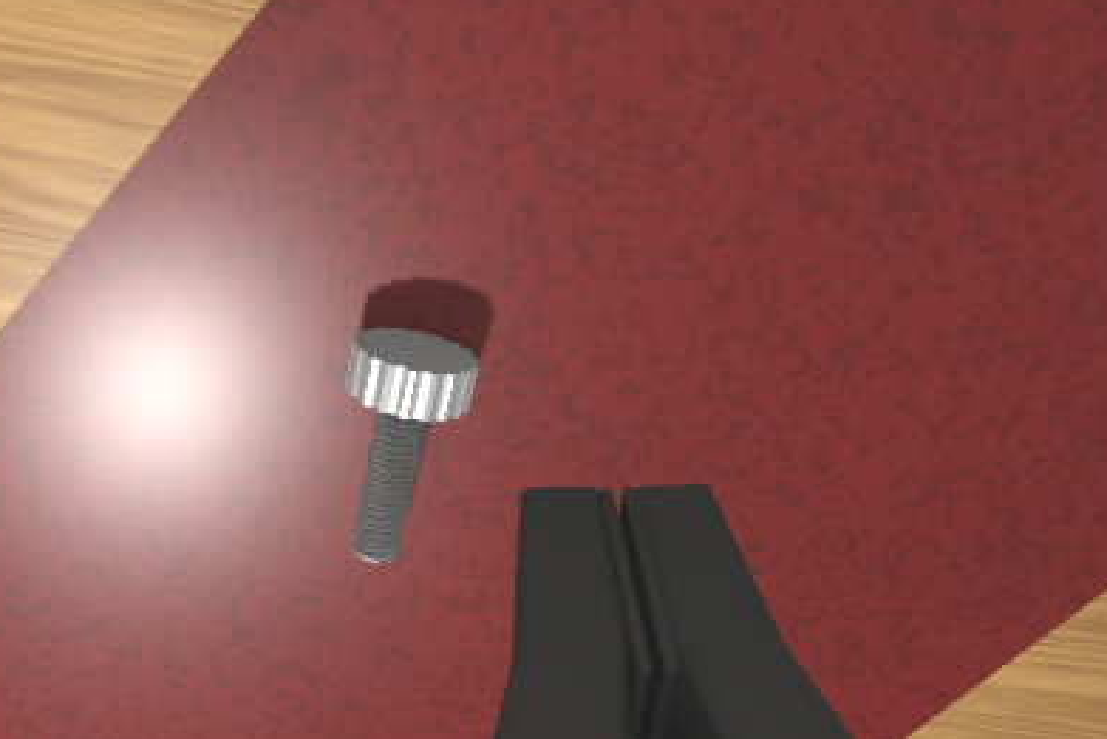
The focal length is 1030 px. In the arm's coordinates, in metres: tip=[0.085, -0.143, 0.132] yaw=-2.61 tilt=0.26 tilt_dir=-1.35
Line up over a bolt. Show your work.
Bolt: pixel (411, 392)
Where the gripper would land: (456, 234)
Offset right in the image ≈ -0.012 m
Offset up in the image ≈ -0.027 m
Image right, in the arm's axes = (cos(yaw), sin(yaw)) = (cos(-2.61), sin(-2.61)) = (-0.862, -0.507)
Image up, in the arm's axes = (-sin(yaw), cos(yaw)) = (0.507, -0.862)
Move = offset right * image right + offset up * image up = -0.012 * (-0.862, -0.507) + (-0.027) * (0.507, -0.862) = (-0.003, 0.029) m
New position = tip + move = (0.085, -0.143) + (-0.003, 0.029) = (0.082, -0.114) m
Length of the move = sqrt((-0.003)^2 + 0.029^2) = 0.029 m
Lined up already (within 0.02 m)? 0.029 >= 0.02, so no
